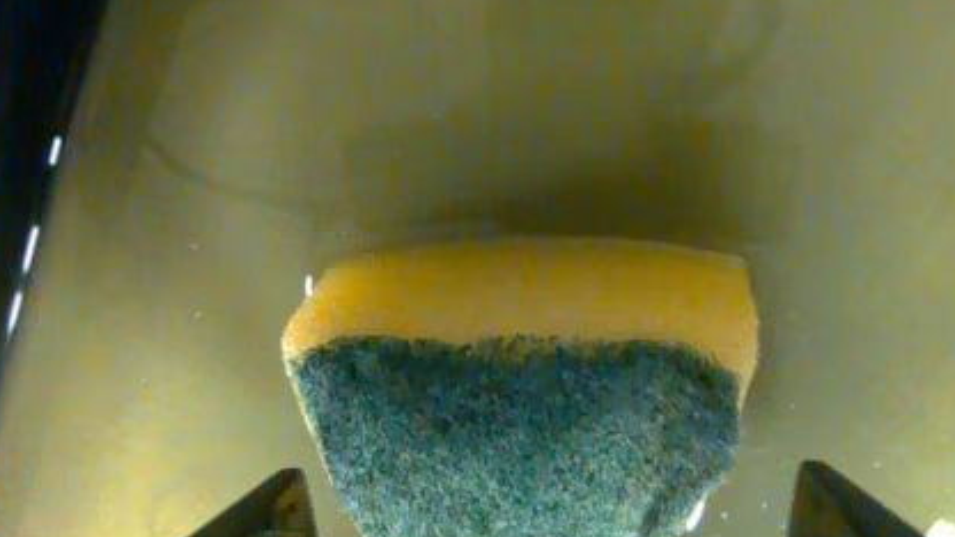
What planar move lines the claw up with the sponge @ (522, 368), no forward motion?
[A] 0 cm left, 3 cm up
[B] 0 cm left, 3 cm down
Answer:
A
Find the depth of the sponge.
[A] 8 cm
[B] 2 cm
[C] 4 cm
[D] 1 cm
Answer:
A
